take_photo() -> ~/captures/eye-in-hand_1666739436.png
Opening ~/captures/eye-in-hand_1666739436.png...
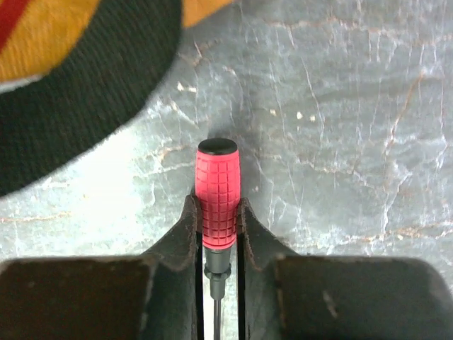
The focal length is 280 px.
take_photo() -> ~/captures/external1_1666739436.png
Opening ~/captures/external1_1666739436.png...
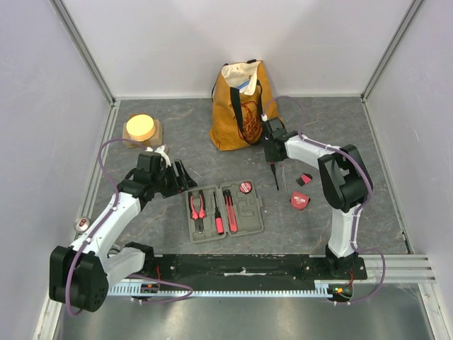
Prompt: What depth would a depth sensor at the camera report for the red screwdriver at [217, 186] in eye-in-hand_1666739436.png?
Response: About 12.9 cm.

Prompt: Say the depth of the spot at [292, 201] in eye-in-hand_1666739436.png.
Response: About 15.8 cm.

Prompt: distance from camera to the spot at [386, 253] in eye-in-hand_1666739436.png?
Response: 17.4 cm or so.

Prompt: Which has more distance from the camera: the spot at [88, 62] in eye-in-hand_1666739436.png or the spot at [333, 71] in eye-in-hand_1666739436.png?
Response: The spot at [333, 71] in eye-in-hand_1666739436.png is farther.

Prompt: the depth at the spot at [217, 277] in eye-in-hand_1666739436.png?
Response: The depth is 15.4 cm.

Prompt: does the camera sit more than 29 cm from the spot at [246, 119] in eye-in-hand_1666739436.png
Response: Nope.

